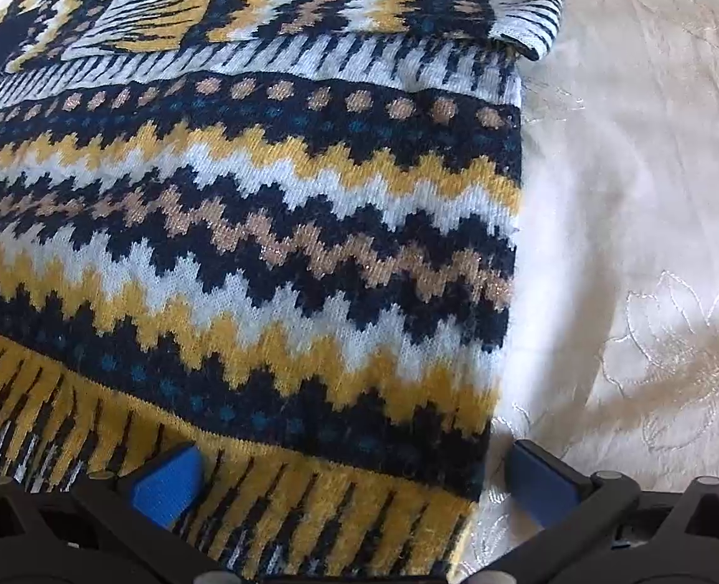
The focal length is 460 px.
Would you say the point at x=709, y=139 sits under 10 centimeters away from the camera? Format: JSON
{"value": false}
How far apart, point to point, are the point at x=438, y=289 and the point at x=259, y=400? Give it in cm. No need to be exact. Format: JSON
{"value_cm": 6}
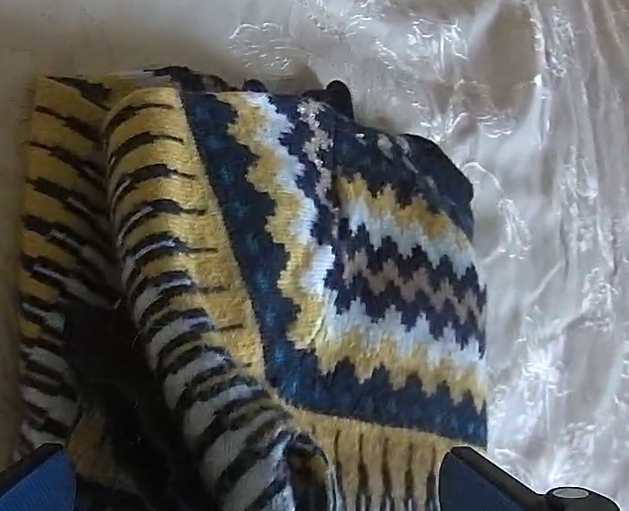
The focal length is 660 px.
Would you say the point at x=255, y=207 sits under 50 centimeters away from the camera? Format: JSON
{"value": true}
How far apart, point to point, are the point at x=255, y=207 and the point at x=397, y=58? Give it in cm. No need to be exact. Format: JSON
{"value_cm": 20}
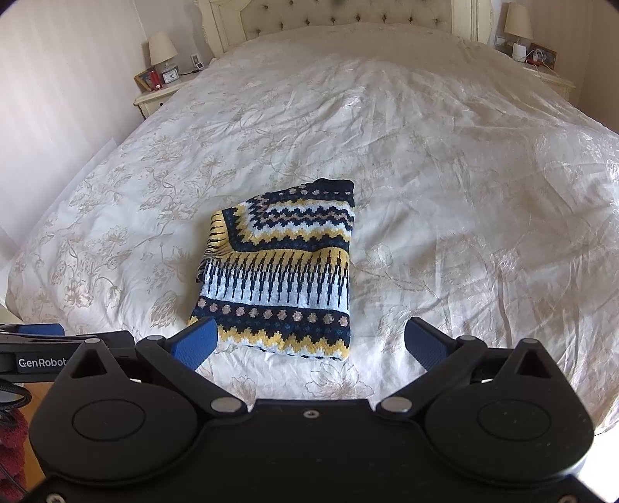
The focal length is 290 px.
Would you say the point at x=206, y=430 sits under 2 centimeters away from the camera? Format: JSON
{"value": false}
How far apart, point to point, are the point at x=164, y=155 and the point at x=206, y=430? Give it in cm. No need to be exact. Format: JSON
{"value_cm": 80}
